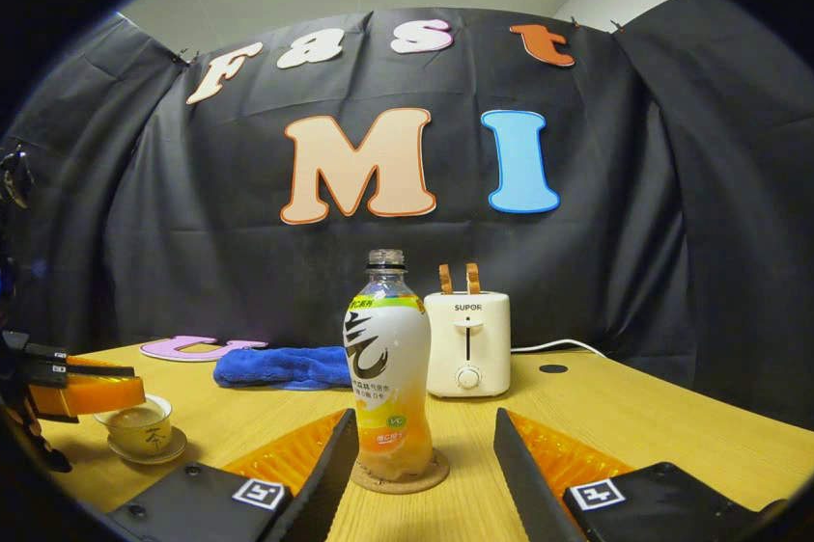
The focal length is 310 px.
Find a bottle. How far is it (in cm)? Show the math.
Position in the image: (387, 332)
Edges: (348, 366), (427, 364)
Size in pixels = sqrt((427 - 348)^2 + (366 - 364)^2) = 79 px
True size ≈ 5.5 cm
Depth = focal length * true size / size in pixels = 310 * 5.5 / 79 = 21.6 cm
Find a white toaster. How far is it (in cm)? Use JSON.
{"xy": [468, 317], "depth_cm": 44.4}
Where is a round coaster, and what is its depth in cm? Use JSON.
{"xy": [435, 474], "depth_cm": 23.0}
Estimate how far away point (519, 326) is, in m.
0.80
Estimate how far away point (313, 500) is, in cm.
7.1
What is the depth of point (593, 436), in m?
0.28
